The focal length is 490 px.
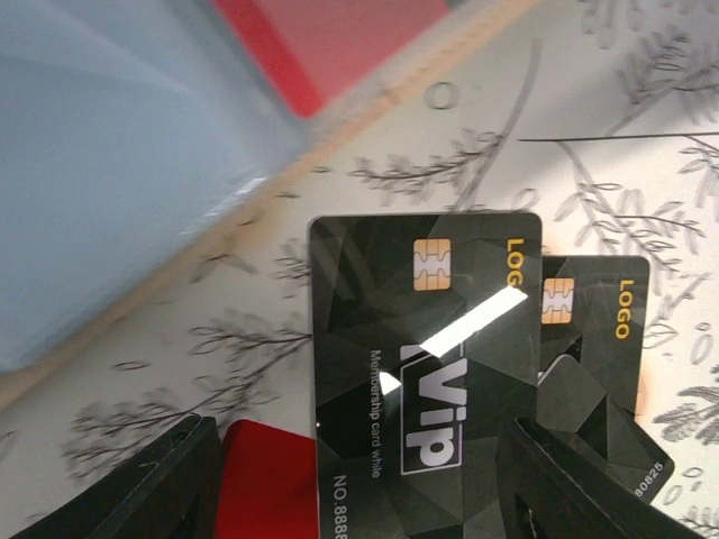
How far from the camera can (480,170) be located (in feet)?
0.35

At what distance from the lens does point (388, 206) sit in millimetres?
102

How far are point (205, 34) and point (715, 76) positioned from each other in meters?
0.12

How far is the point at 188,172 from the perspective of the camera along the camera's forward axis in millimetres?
88

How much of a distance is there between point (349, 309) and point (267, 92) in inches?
1.78

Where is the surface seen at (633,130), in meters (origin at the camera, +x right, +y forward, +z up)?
(0.066, 0.118, 0.034)

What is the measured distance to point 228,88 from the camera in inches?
3.46

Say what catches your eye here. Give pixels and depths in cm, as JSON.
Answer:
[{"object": "red card", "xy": [272, 484], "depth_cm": 10.1}, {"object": "top black card", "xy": [424, 372], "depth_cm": 10.9}]

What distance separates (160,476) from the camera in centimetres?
6.9

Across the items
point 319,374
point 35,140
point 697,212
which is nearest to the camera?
point 35,140

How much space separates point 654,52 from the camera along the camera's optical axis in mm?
117

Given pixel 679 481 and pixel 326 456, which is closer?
pixel 326 456

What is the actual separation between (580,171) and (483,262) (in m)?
0.03

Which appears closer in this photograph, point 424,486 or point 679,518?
point 424,486

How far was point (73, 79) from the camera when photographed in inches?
3.15

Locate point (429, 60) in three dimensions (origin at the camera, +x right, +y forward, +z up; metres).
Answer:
(0.015, 0.101, 0.043)

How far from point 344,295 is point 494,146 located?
0.05 meters

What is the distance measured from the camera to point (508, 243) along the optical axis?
111mm
